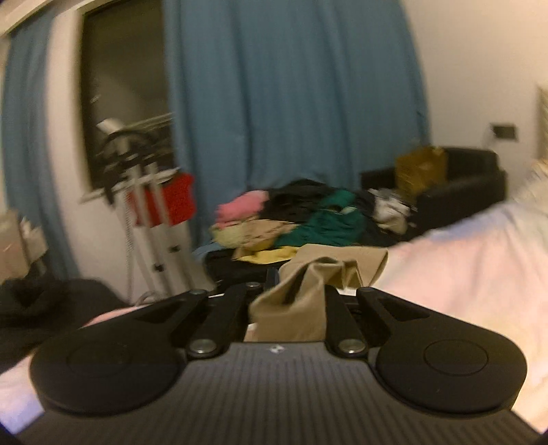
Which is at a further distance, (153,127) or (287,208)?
(153,127)

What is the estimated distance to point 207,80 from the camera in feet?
3.83

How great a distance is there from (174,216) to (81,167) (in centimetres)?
88.9

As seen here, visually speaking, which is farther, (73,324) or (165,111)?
(165,111)

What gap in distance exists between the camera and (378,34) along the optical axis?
4.256 feet

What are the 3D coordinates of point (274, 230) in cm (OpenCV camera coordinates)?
(-1.6, 6.9, 103.0)

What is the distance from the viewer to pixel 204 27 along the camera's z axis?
1090 mm

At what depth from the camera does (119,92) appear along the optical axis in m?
1.27

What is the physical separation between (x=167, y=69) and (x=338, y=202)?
1.11 meters

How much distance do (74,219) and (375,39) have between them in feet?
7.54

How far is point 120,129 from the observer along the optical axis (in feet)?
2.61

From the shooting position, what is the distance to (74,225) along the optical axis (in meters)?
1.28

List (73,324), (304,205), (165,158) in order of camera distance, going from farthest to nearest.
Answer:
(165,158) > (304,205) > (73,324)

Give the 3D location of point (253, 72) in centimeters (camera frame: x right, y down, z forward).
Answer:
(-13.2, -76.4, 122.3)

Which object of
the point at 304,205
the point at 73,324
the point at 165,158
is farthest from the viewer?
the point at 165,158

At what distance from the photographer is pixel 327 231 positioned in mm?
983

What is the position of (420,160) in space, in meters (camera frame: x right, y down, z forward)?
(0.763, -0.285, 1.197)

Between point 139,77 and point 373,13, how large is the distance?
1.62m

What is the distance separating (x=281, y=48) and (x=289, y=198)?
34.07 inches

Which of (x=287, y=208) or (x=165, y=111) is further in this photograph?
(x=165, y=111)

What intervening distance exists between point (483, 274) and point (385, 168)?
1232 mm

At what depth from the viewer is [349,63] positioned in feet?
4.32

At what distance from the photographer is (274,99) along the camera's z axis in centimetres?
128.4
